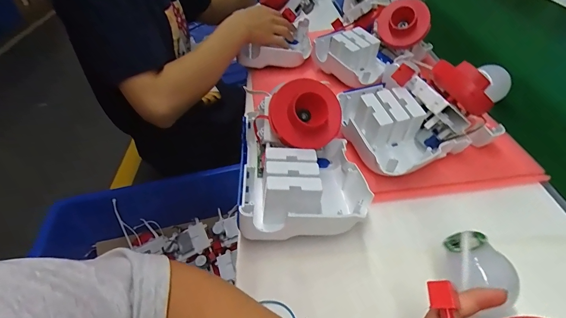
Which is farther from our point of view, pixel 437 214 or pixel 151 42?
pixel 151 42

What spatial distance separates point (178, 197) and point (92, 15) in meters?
0.386

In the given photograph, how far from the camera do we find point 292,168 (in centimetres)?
35.5

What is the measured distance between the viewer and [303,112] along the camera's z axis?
39.3 cm

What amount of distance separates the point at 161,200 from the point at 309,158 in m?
0.466

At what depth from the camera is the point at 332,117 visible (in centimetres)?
38.6

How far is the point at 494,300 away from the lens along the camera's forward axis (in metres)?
0.223

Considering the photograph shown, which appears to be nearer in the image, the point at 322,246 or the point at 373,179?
the point at 322,246

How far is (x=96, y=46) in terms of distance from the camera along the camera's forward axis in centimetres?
64.0

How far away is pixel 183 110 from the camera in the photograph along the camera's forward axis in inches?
20.02

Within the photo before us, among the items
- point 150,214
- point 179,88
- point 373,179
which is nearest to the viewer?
point 373,179

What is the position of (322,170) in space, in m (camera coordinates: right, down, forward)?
(0.053, 0.015, 0.428)

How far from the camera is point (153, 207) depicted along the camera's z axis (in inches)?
28.33

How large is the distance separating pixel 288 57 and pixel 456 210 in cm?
40.2

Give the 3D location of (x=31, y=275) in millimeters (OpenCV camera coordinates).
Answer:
(-170, 79, 217)

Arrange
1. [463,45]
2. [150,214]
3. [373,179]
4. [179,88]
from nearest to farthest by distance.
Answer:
[373,179] < [179,88] < [150,214] < [463,45]

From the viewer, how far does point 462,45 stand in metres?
1.676

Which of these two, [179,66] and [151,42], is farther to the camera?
[151,42]

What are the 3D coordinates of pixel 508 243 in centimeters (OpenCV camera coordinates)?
(25.1, 9.4, 35.9)

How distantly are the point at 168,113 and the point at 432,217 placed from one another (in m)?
0.399

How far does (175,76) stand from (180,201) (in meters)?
0.351

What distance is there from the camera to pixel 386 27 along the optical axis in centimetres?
58.3

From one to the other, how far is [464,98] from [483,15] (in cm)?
147.6
